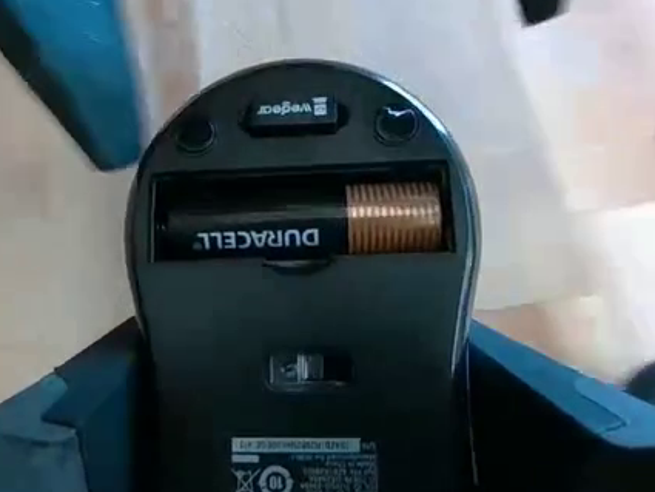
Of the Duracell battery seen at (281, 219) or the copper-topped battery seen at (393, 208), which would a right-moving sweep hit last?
The copper-topped battery.
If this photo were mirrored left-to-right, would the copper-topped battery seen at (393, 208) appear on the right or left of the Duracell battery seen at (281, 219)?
Left.
